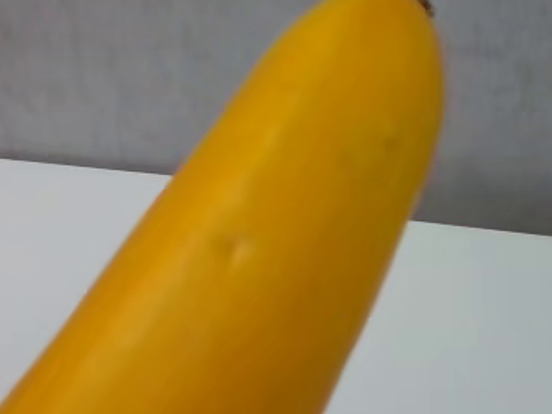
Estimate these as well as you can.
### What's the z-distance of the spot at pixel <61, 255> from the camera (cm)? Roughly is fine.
Approx. 66 centimetres.

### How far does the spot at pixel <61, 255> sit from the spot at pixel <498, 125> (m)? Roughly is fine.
Approx. 0.30 metres.

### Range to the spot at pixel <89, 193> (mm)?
Approx. 743 millimetres.

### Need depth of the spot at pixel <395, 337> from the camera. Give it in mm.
Approx. 517 millimetres.

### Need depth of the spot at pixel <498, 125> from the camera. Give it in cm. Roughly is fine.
Approx. 59 centimetres.

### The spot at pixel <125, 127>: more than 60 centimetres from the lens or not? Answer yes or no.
Yes.

